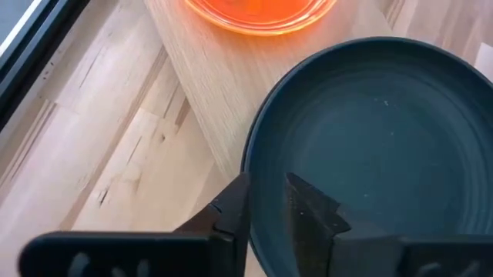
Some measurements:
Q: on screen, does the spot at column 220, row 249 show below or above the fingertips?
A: below
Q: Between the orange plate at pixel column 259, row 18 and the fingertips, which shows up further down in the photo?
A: the fingertips
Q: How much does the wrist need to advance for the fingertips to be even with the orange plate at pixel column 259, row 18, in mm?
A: 143 millimeters
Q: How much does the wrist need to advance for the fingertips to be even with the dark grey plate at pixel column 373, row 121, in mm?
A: 80 millimeters
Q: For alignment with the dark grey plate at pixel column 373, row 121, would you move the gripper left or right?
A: right
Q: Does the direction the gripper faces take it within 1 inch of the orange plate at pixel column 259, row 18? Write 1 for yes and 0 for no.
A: 0
